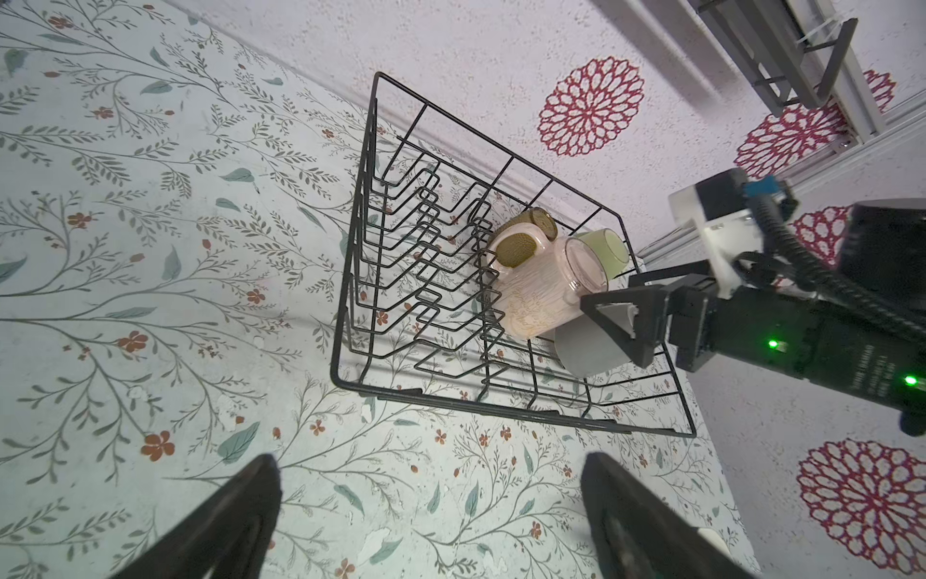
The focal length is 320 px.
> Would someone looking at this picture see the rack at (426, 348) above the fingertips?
Yes.
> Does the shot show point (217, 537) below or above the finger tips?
Below.
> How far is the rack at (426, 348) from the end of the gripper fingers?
Approx. 28.9 cm.
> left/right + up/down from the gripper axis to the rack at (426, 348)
Left 0.8 cm / down 14.4 cm.
